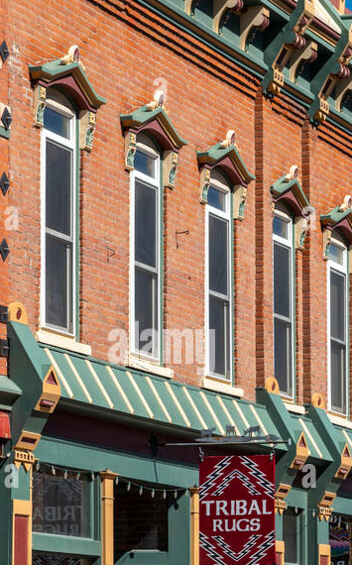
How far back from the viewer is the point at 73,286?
1898 centimetres

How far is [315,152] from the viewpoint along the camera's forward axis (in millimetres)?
24784

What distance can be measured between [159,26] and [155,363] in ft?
12.9

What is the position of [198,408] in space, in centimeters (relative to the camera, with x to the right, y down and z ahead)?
(26, 147, 2084)

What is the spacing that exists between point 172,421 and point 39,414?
2781 mm

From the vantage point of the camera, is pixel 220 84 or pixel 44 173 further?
pixel 220 84

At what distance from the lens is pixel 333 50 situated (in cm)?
2459

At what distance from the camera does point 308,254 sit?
24445 mm

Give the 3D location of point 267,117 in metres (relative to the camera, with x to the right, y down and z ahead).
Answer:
(1.18, -2.13, 23.42)

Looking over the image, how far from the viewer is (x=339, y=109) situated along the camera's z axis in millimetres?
25437

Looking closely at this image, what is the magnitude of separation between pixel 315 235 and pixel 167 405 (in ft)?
17.7

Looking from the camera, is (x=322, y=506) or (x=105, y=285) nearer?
(x=105, y=285)

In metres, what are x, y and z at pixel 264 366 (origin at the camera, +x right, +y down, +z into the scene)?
(1.12, 1.06, 22.83)

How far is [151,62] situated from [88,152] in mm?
2008

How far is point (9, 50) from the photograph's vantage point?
1809 centimetres

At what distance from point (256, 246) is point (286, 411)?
84.3 inches

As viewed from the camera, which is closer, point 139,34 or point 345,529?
point 139,34

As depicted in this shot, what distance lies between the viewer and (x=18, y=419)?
17.3m

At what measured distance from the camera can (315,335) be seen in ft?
79.9

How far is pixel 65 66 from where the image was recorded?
18.7 m

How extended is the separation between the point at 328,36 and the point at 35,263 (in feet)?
25.8
